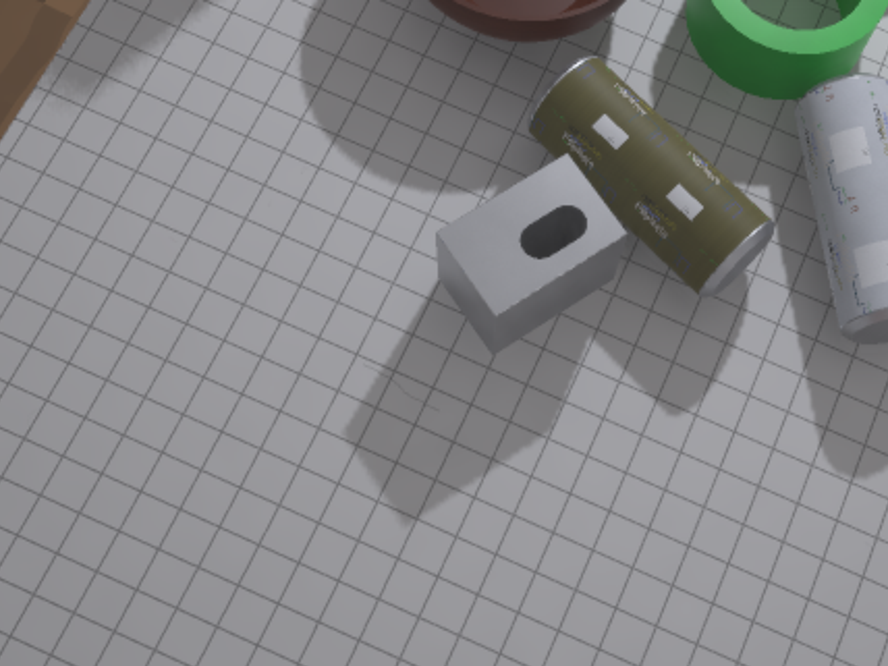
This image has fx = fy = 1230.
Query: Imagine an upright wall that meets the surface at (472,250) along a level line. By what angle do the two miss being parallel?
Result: 90 deg
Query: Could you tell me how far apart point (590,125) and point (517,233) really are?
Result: 7.5 centimetres
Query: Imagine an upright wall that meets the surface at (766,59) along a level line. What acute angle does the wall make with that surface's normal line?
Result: 89 deg
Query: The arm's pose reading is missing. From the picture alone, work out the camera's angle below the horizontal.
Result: 71 deg
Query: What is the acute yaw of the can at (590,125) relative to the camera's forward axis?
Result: 40 deg
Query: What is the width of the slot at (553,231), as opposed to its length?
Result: 1.9 centimetres
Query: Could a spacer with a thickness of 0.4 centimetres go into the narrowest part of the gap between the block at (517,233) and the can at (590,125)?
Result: Yes
